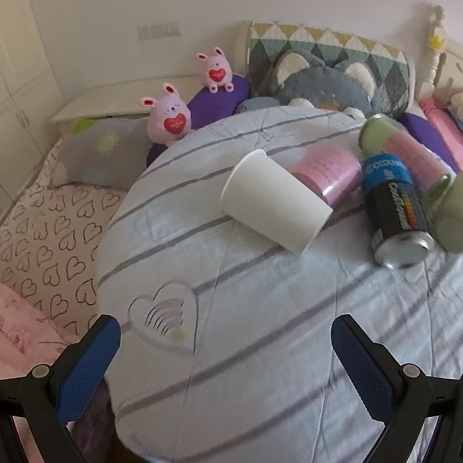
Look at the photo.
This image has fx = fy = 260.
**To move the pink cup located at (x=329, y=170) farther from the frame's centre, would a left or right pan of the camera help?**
left

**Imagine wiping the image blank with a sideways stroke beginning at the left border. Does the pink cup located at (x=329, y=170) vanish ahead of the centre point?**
no

